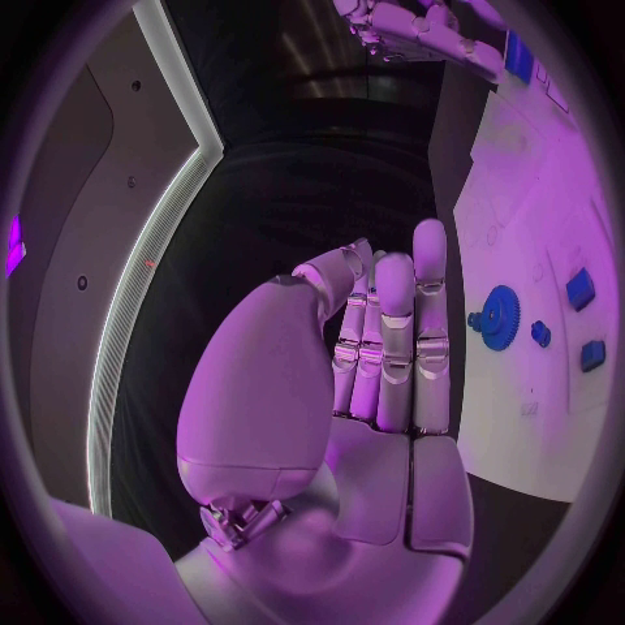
- Am I right that the spot at pixel <466, 327> is closer to the camera than the spot at pixel <158, 272>, or not? Return a boolean.
- true
- What's the depth to the spot at pixel <439, 203>? Measure in mm.
- ~369 millimeters
- Length of the straight line joining the spot at pixel <374, 133> and the spot at pixel <439, 203>? Measure in mm.
- ~876 millimeters
